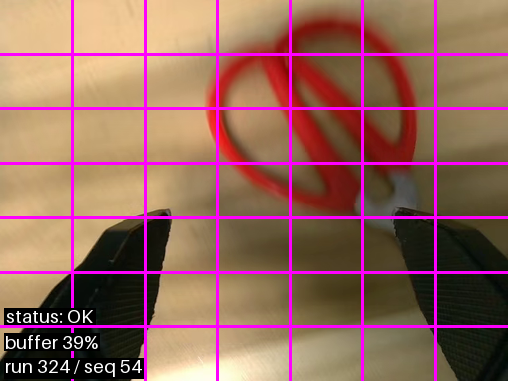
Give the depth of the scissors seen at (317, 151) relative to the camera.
130 mm
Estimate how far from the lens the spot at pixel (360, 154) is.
132 mm
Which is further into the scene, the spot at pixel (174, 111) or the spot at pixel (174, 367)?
The spot at pixel (174, 111)
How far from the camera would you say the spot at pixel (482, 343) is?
63 mm
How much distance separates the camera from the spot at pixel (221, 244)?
126 mm
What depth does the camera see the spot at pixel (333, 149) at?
132 mm
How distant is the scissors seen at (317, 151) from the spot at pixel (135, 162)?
79 mm
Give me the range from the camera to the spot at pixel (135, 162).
137 mm
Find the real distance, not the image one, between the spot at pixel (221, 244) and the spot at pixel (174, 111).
65 mm
